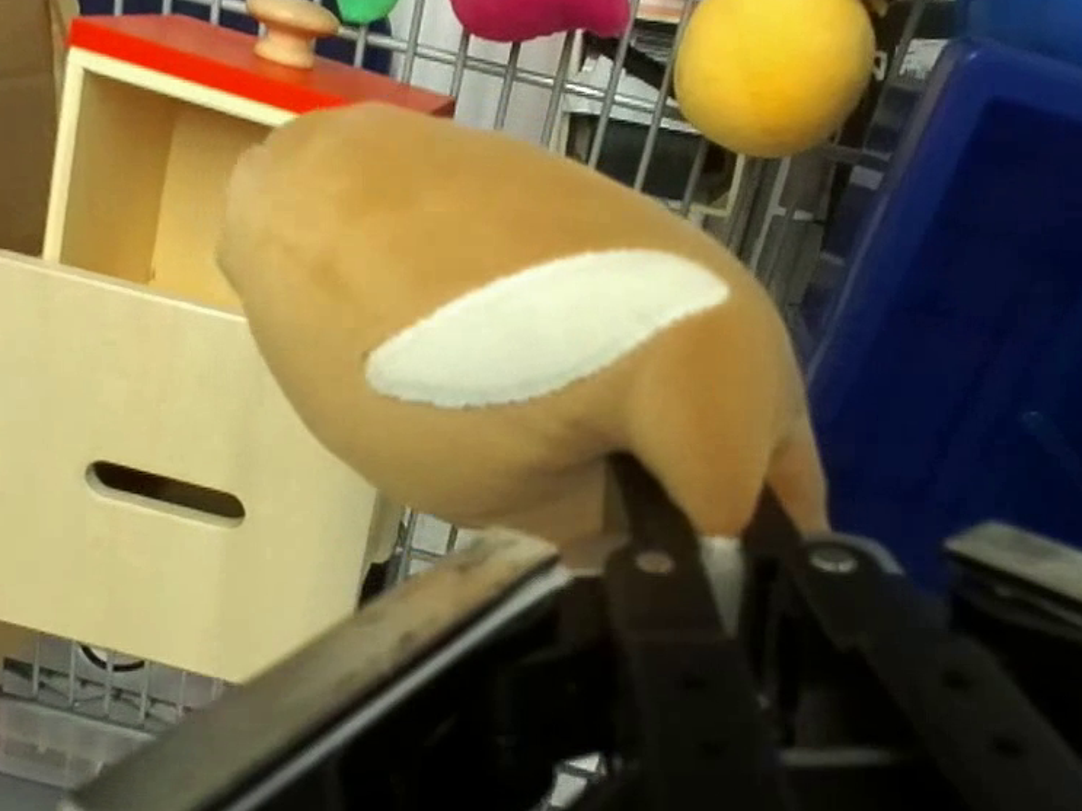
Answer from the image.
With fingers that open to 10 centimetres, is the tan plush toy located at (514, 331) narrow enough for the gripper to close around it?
yes

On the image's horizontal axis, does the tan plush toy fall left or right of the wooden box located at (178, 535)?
right

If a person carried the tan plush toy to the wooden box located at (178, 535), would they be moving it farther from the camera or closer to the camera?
farther

